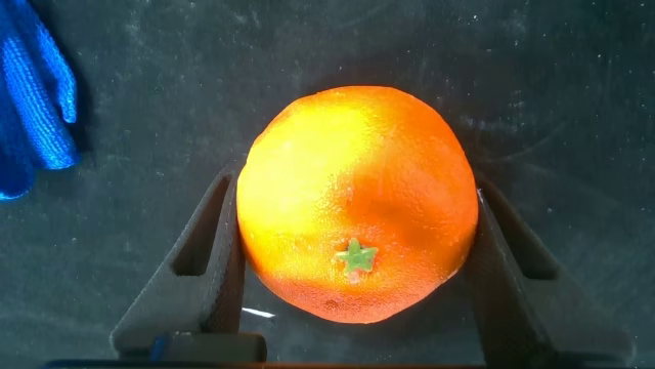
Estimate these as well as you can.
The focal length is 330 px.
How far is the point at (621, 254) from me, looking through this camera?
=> 14.8 cm
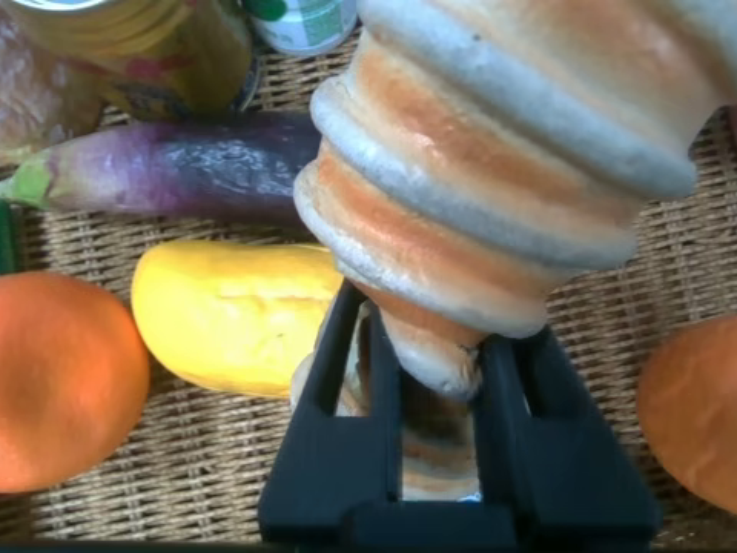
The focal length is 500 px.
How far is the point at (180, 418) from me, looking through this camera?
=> 21.7 cm
